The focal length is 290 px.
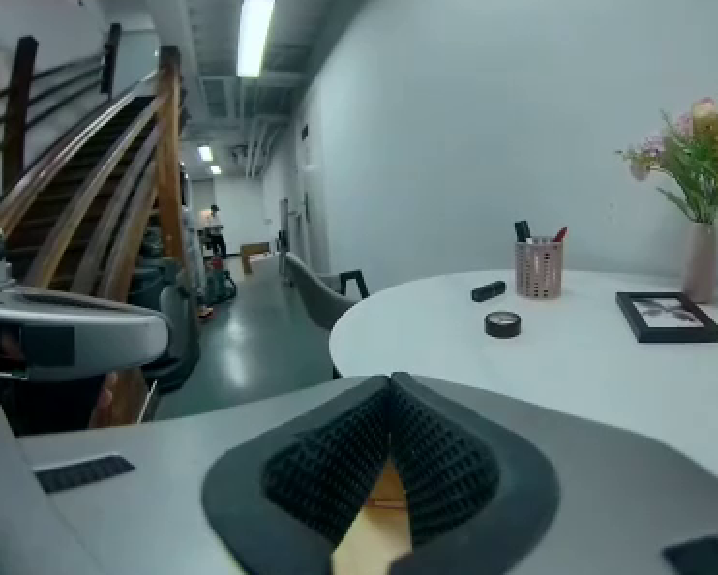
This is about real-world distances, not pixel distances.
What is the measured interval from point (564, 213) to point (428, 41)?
92.1 centimetres

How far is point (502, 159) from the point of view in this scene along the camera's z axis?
78.0 cm

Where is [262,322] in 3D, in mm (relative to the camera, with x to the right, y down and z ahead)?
(-963, 362, 2944)

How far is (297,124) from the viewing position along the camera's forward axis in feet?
10.86

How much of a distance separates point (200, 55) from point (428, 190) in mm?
3094

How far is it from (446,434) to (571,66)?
0.86 metres

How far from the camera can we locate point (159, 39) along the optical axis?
5.572 feet

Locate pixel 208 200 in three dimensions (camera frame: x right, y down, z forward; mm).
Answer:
(-2378, -1272, 4216)

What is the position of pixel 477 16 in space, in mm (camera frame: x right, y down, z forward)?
(388, -897, 674)

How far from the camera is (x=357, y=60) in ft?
5.12

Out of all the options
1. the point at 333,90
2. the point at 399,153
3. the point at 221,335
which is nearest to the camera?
the point at 399,153

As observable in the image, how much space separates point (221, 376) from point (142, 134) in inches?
71.61

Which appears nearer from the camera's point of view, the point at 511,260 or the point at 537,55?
the point at 537,55

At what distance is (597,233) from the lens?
56.8cm

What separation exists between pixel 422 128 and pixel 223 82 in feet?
10.11

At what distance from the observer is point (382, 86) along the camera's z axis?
1346 millimetres

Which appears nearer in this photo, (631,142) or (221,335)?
(631,142)

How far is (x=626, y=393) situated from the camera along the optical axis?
0.708ft

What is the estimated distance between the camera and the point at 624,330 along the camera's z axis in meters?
0.32

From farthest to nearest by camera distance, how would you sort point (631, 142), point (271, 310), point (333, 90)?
point (271, 310) → point (333, 90) → point (631, 142)

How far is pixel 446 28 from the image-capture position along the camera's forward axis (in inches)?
32.25

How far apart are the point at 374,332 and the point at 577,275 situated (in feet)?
1.56
